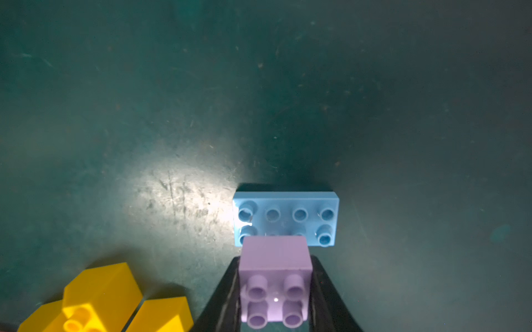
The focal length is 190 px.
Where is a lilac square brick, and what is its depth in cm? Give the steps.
Pixel: (276, 264)
Opposite edges: (240, 282), (310, 282)
Size in the image = 310 - 240 = 70 px
True size ~ 2.9 cm
Distance from the camera = focal length * true size / size in the image = 190 * 2.9 / 70 = 7.9 cm
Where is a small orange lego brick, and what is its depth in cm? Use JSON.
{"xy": [163, 315], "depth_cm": 12.8}
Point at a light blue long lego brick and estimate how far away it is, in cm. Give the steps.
Pixel: (268, 213)
Opposite edges: (233, 219), (337, 219)
Size in the image = 337 - 233 = 104 px
True size ~ 6.0 cm
Distance from the camera = focal length * true size / size in the image = 190 * 6.0 / 104 = 11.0 cm
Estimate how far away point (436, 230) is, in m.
0.129
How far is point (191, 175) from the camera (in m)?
0.114
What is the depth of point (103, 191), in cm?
11.7
